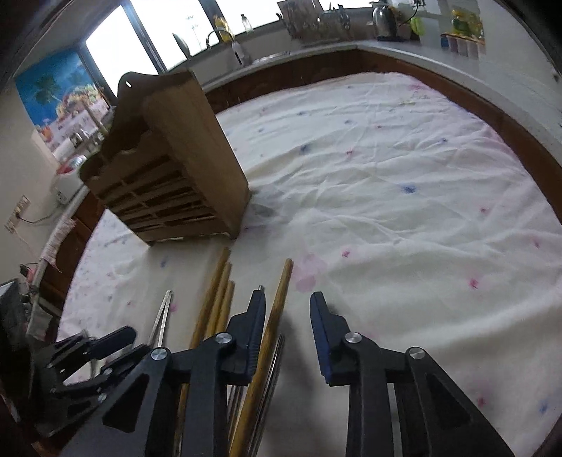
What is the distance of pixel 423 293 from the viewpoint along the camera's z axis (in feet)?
0.350

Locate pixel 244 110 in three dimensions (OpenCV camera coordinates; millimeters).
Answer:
(-84, -263, 379)

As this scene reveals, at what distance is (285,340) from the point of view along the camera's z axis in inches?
4.71

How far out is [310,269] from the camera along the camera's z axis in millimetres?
143

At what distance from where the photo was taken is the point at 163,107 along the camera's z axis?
0.100 meters

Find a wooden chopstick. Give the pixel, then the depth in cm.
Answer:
(270,327), 12.6 cm

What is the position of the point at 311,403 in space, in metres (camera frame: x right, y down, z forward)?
(0.014, 0.089, 0.092)

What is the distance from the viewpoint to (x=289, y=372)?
107 mm

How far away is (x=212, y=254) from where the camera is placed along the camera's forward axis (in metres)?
0.179

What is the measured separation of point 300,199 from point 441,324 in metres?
0.145

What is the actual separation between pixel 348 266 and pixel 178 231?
0.156 meters

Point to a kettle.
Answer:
(382,17)

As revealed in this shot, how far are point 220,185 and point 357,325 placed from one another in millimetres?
140

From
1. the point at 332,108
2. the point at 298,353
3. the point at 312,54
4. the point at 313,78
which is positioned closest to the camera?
the point at 298,353

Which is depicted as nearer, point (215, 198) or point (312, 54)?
point (215, 198)

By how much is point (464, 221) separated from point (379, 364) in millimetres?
127

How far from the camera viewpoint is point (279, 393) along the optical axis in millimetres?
100

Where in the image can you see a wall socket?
[17, 210]

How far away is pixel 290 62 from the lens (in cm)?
82.3

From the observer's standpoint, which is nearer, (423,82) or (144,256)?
(144,256)
